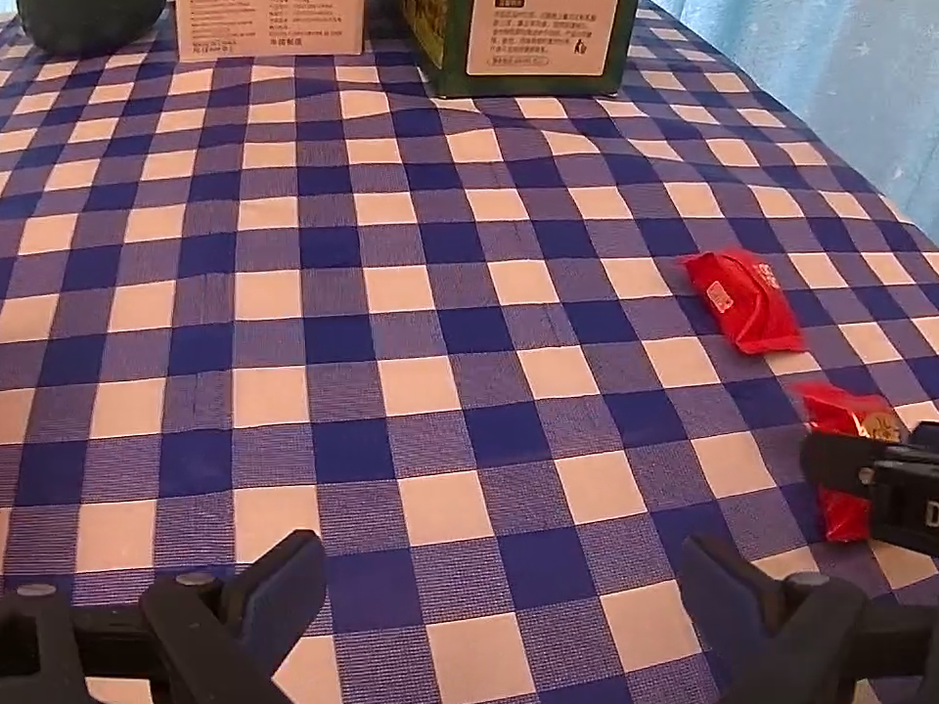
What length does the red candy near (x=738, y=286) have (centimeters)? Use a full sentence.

In real life, the red candy near (x=738, y=286) is about 5.2 centimeters long.

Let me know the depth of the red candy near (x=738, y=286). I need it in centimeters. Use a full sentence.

The distance from the camera to the red candy near (x=738, y=286) is 32.1 centimeters.

